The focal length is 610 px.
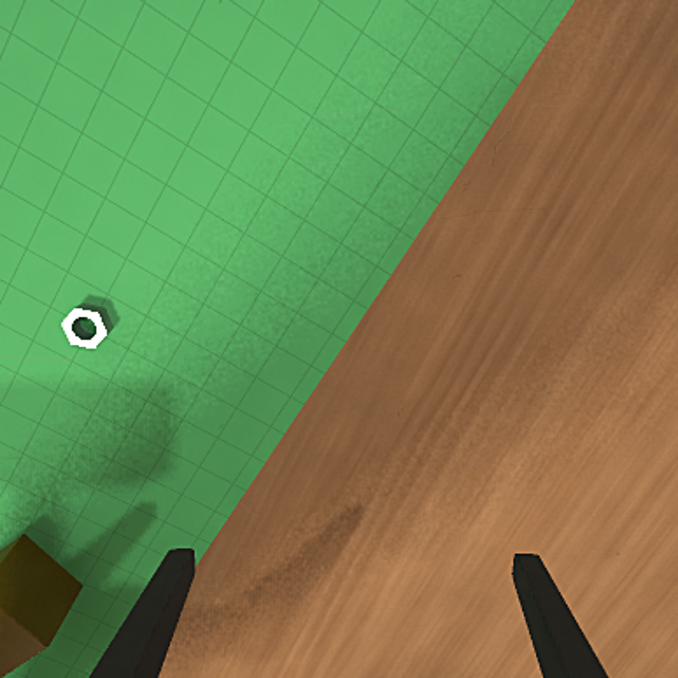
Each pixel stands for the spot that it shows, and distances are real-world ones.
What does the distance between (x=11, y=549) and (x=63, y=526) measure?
0.060 feet

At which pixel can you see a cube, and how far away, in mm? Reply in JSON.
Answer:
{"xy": [2, 612], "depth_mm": 213}

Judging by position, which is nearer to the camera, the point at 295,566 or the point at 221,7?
the point at 221,7

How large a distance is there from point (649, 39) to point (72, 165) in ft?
0.601

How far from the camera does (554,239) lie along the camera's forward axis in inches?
8.00

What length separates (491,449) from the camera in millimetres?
229

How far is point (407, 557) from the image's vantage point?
24.5 cm

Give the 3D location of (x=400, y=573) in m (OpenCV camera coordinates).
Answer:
(0.026, 0.097, 0.248)

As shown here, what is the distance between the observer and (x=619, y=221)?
0.201 m

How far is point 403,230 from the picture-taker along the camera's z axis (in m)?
0.201

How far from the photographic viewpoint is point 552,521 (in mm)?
240

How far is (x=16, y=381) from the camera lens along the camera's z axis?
0.720 feet

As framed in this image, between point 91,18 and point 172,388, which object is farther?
point 172,388

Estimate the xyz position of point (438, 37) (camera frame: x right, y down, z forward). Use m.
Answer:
(0.030, -0.091, 0.183)

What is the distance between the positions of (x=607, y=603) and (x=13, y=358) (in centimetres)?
25.4

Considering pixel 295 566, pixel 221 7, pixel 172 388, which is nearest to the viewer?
pixel 221 7

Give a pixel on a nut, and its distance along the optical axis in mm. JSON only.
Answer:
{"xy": [77, 330], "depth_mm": 210}

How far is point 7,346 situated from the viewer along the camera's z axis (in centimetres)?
21.5

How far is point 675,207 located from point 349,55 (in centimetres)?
11.9
